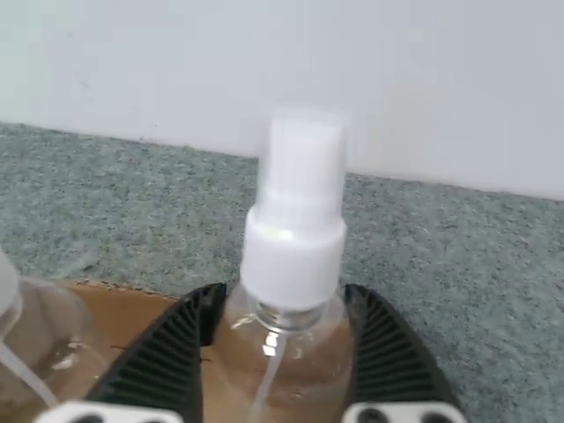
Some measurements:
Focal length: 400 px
Q1. is the camera less than 400 millimeters away from pixel (450, 261)
(Y/N)
A1. Y

Q2. Guess how far pixel (332, 97) is from the lens. Use millimetres. Number only.
A2. 288

Q3. Estimate how far from the lens pixel (447, 76) is. Use millimetres. Number only.
A3. 269

Q4. What distance separates pixel (242, 99) from the camera (millimetres)? Number only.
A4. 296

